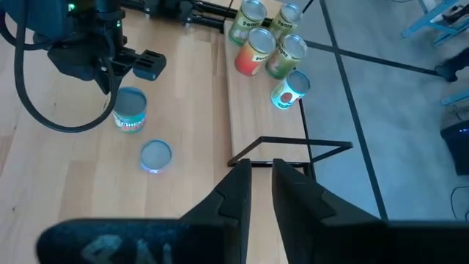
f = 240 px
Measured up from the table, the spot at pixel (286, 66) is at 10.0 centimetres.
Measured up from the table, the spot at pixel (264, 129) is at 4.4 centimetres.
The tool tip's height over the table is 41.6 centimetres.
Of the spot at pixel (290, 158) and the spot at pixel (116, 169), the spot at pixel (290, 158) is higher.
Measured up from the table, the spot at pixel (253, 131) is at 4.4 centimetres.
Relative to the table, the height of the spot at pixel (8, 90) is 0.0 centimetres.
